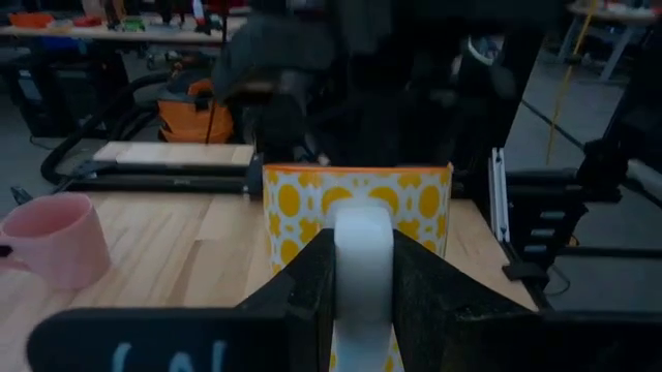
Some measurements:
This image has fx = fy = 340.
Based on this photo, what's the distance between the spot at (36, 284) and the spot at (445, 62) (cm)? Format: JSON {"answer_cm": 54.0}
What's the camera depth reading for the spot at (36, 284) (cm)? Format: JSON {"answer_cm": 42.5}
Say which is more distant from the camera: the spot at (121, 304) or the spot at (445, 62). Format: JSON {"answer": "spot at (121, 304)"}
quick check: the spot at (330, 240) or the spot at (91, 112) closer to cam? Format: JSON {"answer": "spot at (330, 240)"}
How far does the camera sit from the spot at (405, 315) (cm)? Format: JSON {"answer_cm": 8.1}
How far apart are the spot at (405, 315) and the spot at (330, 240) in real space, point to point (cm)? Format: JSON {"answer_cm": 2.9}
